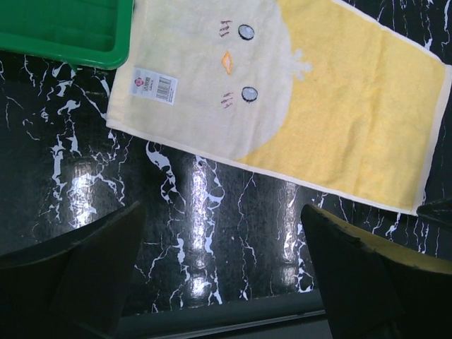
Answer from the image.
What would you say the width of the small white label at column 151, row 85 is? about 1.2 in
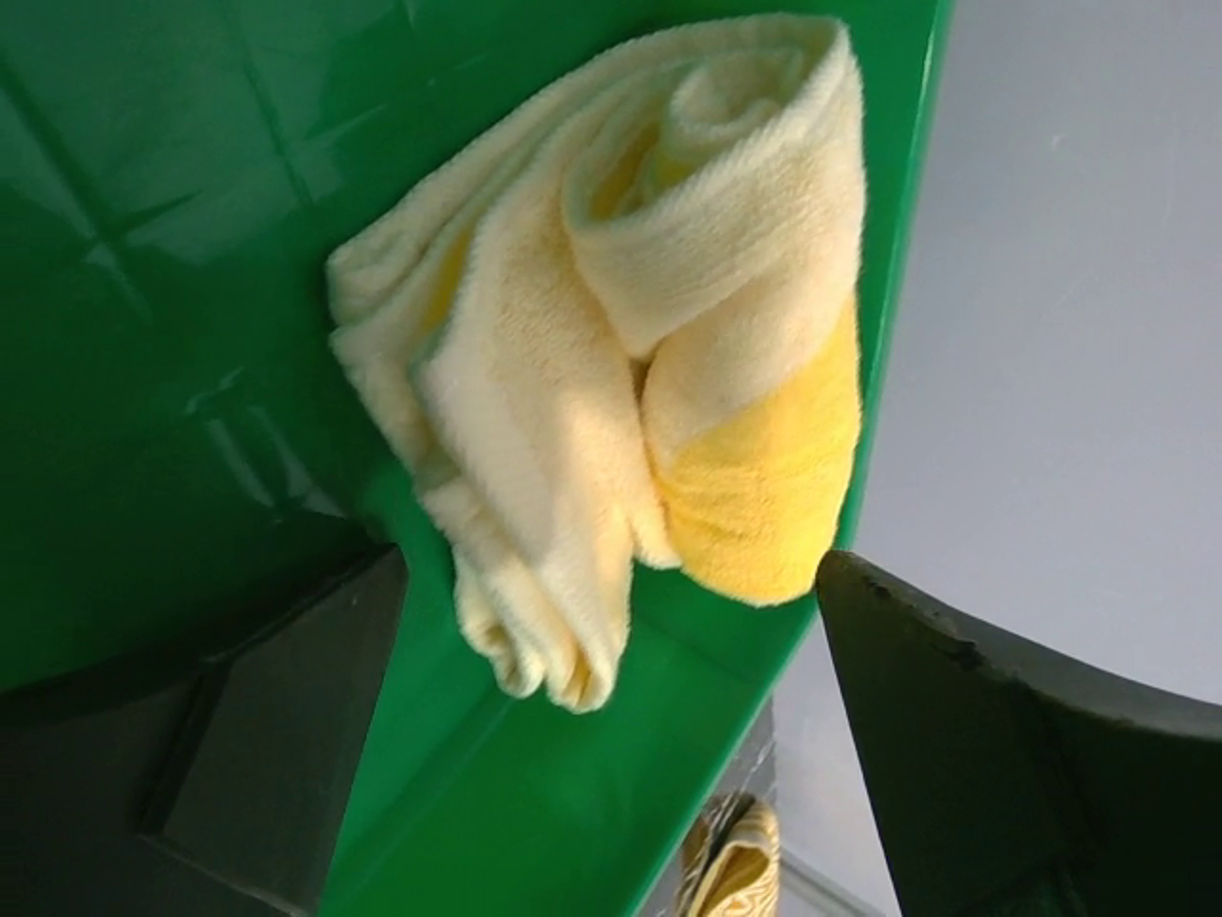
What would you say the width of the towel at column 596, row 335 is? about 3.4 in
